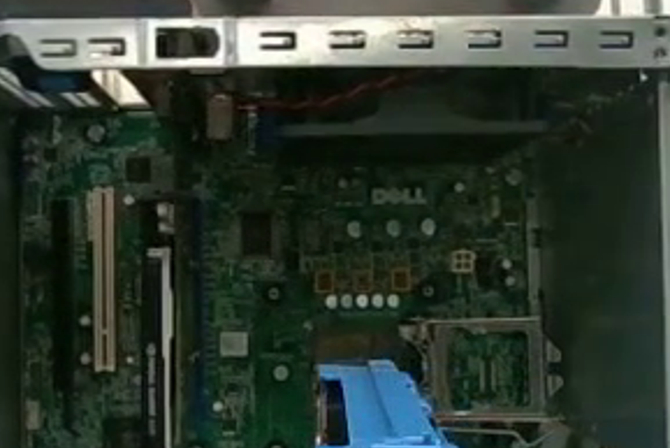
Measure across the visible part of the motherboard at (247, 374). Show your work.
Actual span ≈ 24.6 cm
Edge pixels: (24, 374), (548, 374)
Apparent span = 548 - 24 = 524 px
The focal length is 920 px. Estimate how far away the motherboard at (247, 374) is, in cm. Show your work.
Distance from the camera = focal length · actual span / apparent span = 920 · 24.6 / 524 = 43.2 cm
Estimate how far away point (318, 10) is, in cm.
46.2
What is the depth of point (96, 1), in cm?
32.0
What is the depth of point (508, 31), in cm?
29.5
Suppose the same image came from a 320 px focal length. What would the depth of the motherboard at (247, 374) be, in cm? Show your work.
Distance from the camera = focal length · actual span / apparent span = 320 · 24.6 / 524 = 15.0 cm
